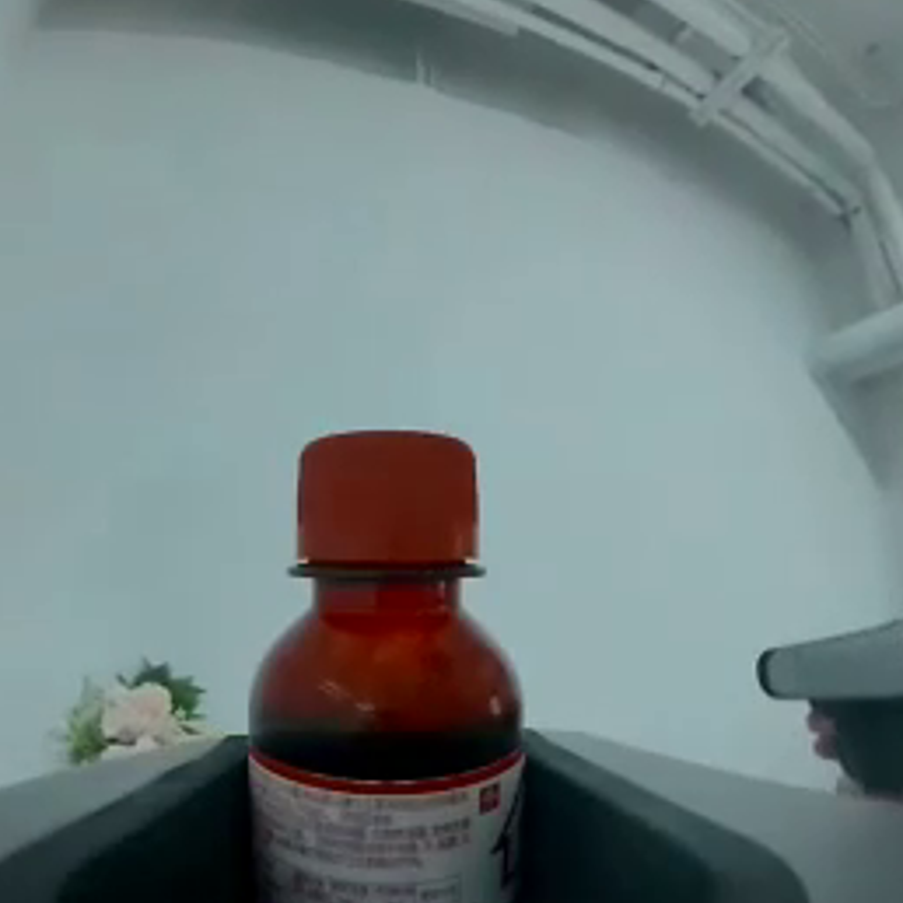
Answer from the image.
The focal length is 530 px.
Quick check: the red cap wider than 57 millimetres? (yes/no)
No

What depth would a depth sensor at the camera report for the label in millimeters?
79 millimetres

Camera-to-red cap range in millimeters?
96 millimetres

